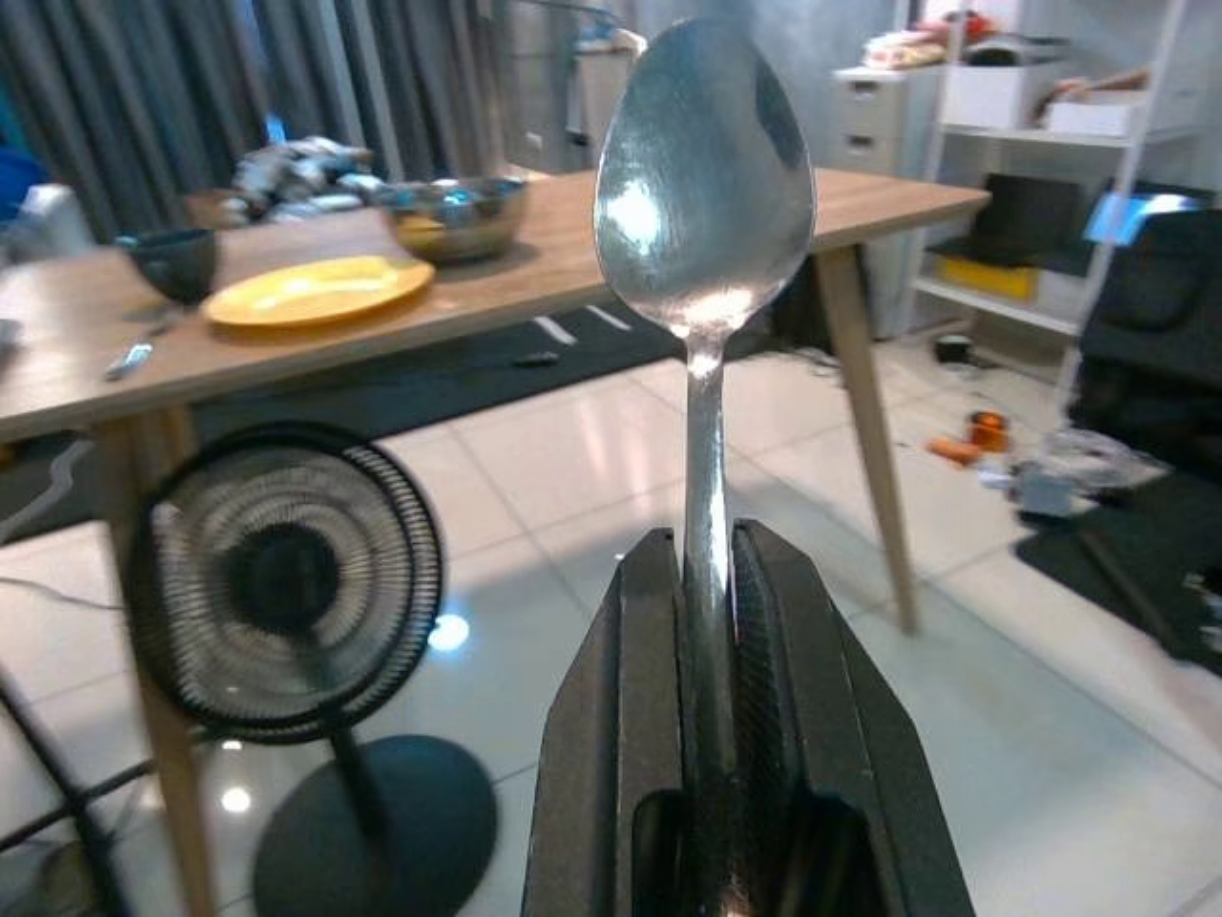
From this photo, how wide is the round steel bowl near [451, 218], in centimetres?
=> 12.9 cm
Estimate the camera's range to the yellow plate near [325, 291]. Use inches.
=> 28.3 in
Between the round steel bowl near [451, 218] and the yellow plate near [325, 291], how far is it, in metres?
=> 0.135 m
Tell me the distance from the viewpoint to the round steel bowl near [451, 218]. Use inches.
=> 28.8 in
